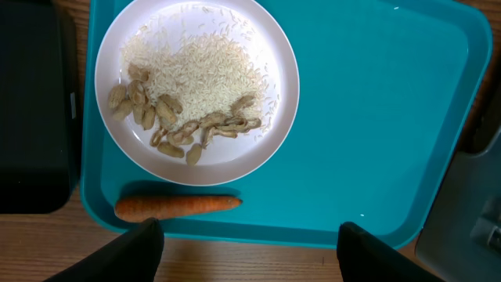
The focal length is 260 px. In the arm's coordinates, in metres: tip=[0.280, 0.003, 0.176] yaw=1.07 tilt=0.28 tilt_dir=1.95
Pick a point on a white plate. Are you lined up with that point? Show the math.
White plate: pixel (233, 157)
Spot straight below the gripper: (220, 134)
Offset right in the picture: about 0.014 m
Offset up in the picture: about -0.028 m
Picture right, in the arm's axes = (cos(yaw), sin(yaw)) = (cos(1.07), sin(1.07)) = (0.480, 0.877)
Picture up, in the arm's axes = (-sin(yaw), cos(yaw)) = (-0.877, 0.480)
Move = offset right * picture right + offset up * picture up = 0.014 * (0.480, 0.877) + (-0.028) * (-0.877, 0.480) = (0.031, -0.001) m
Goal = tip + move = (0.280, 0.003) + (0.031, -0.001) = (0.311, 0.002) m
Distance to move = sqrt(0.031^2 + (-0.001)^2) = 0.031 m
Lined up (within 0.02 m)? 0.031 >= 0.02, so no
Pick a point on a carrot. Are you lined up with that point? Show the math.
Carrot: pixel (136, 208)
Spot straight below the gripper: (220, 134)
Offset right in the picture: about -0.085 m
Offset up in the picture: about -0.072 m
Picture right, in the arm's axes = (cos(yaw), sin(yaw)) = (cos(1.07), sin(1.07)) = (0.480, 0.877)
Picture up, in the arm's axes = (-sin(yaw), cos(yaw)) = (-0.877, 0.480)
Move = offset right * picture right + offset up * picture up = -0.085 * (0.480, 0.877) + (-0.072) * (-0.877, 0.480) = (0.022, -0.109) m
Goal = tip + move = (0.280, 0.003) + (0.022, -0.109) = (0.302, -0.106) m
Distance to move = sqrt(0.022^2 + (-0.109)^2) = 0.111 m
Lined up (within 0.02 m)? 0.111 >= 0.02, so no
